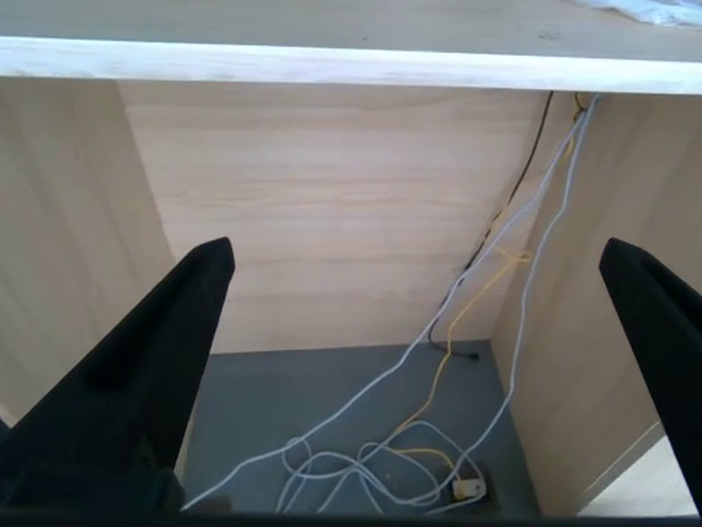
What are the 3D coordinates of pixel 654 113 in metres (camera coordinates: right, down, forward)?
(0.387, -0.192, 0.593)

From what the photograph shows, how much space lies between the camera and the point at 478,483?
96.1 centimetres

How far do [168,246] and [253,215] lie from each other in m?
0.158

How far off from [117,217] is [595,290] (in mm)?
707

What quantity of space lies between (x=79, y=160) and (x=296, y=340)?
656mm

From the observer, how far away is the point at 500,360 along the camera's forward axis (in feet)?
3.592

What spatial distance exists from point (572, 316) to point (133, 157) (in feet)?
2.415

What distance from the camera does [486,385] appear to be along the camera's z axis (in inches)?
42.71

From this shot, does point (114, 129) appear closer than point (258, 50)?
No

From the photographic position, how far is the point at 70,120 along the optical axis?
0.556 m

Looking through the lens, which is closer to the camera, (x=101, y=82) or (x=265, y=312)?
(x=101, y=82)

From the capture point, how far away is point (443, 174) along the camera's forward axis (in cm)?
81.8

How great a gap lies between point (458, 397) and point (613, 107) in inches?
26.53

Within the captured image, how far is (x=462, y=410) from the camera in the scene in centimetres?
105.2

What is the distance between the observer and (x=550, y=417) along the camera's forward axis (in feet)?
2.913

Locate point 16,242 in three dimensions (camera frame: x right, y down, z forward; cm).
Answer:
(-30.3, -1.9, 46.0)

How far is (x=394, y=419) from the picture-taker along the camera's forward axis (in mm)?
1039

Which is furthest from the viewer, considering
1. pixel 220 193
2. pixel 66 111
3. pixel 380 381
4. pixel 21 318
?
pixel 380 381

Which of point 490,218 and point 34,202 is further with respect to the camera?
point 490,218

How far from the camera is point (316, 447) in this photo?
1.004 m

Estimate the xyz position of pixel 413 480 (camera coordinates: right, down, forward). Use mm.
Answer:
(127, 443, 966)

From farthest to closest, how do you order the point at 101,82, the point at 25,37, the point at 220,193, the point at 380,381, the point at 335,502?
the point at 380,381 > the point at 335,502 > the point at 220,193 > the point at 101,82 > the point at 25,37

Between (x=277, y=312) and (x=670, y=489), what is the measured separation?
30.45 inches
